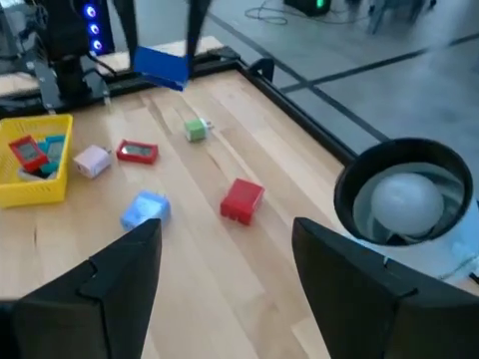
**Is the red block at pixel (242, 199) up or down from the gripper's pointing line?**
To aim directly at the red block at pixel (242, 199), the end effector must shift, in its own frame, down.

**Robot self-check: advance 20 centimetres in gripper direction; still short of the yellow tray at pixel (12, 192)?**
Yes.

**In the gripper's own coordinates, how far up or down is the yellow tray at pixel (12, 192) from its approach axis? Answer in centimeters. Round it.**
The TCP, moving up or down in the tool frame to center on the yellow tray at pixel (12, 192), needs to go 12 centimetres down.

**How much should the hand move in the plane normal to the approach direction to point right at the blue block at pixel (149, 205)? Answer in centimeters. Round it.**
The sideways and vertical offset from the gripper's axis to the blue block at pixel (149, 205) is 8 centimetres left and 14 centimetres down.

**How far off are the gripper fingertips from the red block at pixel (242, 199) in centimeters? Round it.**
About 34 centimetres from the red block at pixel (242, 199).

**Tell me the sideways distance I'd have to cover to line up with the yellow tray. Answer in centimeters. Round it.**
From here, 26 centimetres left.

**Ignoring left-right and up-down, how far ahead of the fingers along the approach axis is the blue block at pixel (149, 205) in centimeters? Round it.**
Estimated 30 centimetres.

